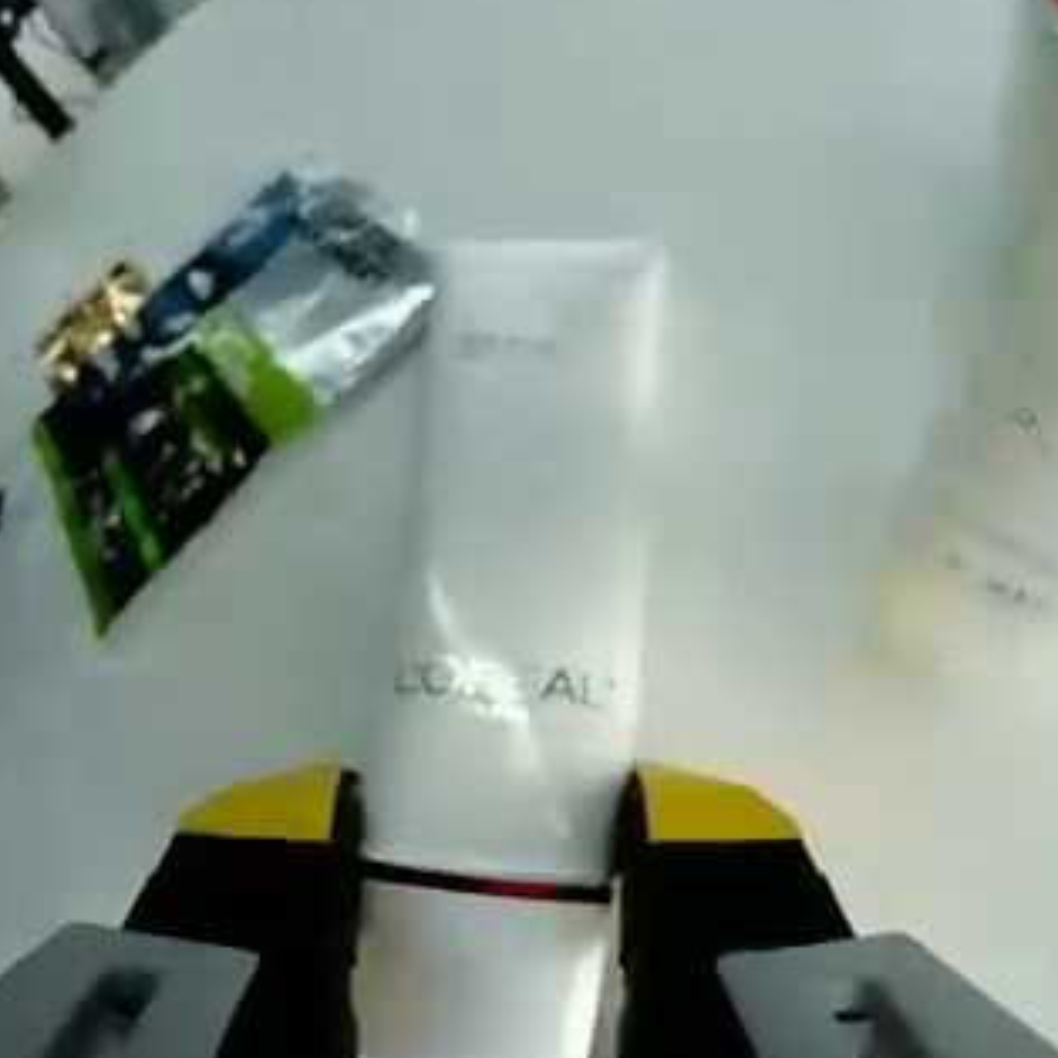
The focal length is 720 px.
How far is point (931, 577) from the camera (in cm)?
11.8
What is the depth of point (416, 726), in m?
0.104
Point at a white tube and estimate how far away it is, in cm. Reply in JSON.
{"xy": [503, 729], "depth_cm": 10.2}
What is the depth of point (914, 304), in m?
0.150
